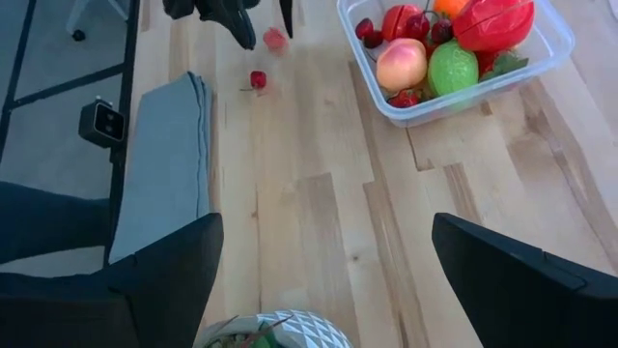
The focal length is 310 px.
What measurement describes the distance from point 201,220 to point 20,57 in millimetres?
2852

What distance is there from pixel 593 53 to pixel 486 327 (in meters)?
0.371

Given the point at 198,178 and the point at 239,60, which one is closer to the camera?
the point at 198,178

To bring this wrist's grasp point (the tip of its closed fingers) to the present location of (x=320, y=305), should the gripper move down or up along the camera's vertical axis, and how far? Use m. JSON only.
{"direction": "down", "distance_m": 0.109}

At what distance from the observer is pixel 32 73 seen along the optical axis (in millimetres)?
1998

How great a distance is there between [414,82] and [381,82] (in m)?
0.033

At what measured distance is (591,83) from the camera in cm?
30.6

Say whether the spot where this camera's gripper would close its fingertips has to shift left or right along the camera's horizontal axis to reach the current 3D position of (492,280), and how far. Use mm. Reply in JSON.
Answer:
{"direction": "right", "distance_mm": 37}

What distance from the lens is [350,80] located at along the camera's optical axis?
0.376 metres

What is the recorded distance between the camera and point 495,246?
0.079 m

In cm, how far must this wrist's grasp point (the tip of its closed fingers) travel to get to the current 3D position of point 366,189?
22.5

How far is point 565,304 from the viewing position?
0.200ft

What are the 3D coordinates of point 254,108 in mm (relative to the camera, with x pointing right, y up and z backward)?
(-68, 81, -397)

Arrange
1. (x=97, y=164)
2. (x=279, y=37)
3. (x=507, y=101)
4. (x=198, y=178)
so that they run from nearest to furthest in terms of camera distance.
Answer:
1. (x=507, y=101)
2. (x=198, y=178)
3. (x=279, y=37)
4. (x=97, y=164)

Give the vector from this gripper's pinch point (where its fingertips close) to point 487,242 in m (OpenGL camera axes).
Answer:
(0.037, 0.000, 0.027)

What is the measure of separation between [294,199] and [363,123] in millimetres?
115

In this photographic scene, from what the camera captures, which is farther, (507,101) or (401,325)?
(507,101)

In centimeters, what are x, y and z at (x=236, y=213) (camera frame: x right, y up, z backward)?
(-8.2, -4.5, -35.6)

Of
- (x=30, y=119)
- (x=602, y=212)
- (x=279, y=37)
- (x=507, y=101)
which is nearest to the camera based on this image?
(x=602, y=212)

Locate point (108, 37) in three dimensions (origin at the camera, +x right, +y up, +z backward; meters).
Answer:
(-1.229, 0.835, -1.919)

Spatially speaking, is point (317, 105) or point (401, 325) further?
point (317, 105)

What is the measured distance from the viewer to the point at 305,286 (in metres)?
0.311

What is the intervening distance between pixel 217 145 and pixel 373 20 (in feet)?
0.797

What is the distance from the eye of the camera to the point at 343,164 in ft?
1.127

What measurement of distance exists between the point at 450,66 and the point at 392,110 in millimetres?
79

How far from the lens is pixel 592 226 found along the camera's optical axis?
0.268 m

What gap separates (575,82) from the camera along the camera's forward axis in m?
0.310
